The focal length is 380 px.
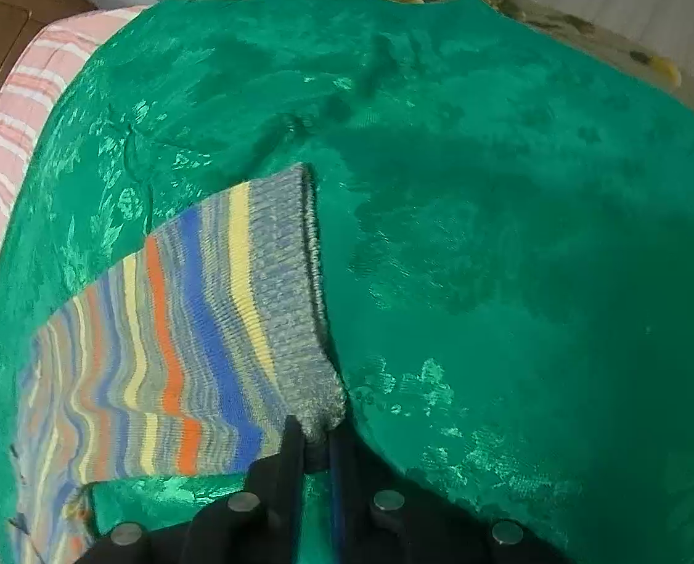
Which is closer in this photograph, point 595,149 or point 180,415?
point 595,149

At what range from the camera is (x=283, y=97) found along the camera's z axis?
18.4 centimetres

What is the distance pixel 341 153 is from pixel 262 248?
0.050m

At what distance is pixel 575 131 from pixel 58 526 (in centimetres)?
48.9

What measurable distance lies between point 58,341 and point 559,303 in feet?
1.150

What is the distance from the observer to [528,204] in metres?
0.107

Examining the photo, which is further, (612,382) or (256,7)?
(256,7)

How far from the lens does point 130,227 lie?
20.8cm

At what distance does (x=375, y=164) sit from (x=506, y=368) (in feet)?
0.282

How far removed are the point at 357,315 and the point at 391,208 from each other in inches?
1.51

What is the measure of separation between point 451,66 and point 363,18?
9.6cm

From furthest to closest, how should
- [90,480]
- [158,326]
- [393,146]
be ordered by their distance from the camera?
[90,480] > [158,326] > [393,146]

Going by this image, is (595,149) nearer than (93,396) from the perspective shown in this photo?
Yes

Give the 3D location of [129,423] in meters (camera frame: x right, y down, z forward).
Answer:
(-0.120, 0.075, 0.174)

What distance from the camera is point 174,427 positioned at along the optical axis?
5.94 inches

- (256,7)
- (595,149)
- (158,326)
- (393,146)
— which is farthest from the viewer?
(256,7)

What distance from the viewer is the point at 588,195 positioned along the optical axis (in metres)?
0.098

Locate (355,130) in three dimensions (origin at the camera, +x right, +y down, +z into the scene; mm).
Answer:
(5, -64, 153)

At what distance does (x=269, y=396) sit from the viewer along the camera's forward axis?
0.124 metres

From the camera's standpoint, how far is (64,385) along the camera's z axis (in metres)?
0.239

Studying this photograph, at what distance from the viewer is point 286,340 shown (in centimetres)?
12.3

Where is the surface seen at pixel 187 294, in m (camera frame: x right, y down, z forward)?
(-0.068, 0.004, 0.153)

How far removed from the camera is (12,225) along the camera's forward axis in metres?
0.696
